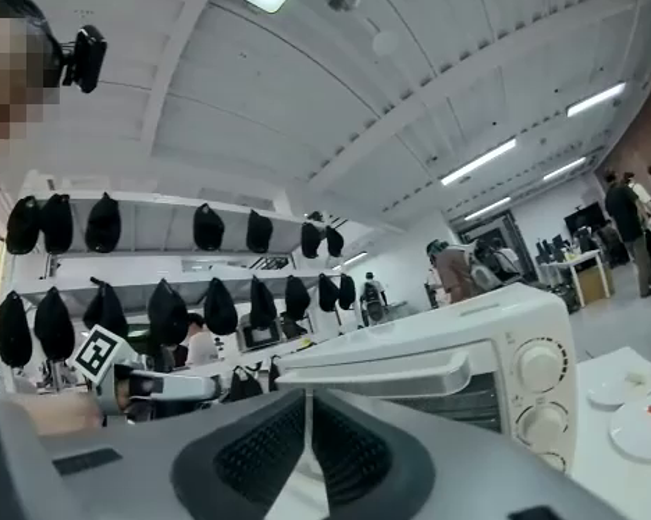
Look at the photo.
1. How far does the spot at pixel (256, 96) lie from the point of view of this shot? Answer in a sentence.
The spot at pixel (256, 96) has a depth from the camera of 1.45m.
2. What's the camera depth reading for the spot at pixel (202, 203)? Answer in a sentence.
In camera coordinates, the spot at pixel (202, 203) has a depth of 1.01m.
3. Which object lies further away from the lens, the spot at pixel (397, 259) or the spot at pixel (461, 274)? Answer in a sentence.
Comparing the spot at pixel (397, 259) with the spot at pixel (461, 274), the object at greater depth is the spot at pixel (397, 259).
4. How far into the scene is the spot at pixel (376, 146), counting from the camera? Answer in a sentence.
The spot at pixel (376, 146) appears at a camera distance of 2.14m.
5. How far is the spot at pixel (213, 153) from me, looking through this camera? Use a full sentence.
The camera's distance to the spot at pixel (213, 153) comes out to 1.80m.
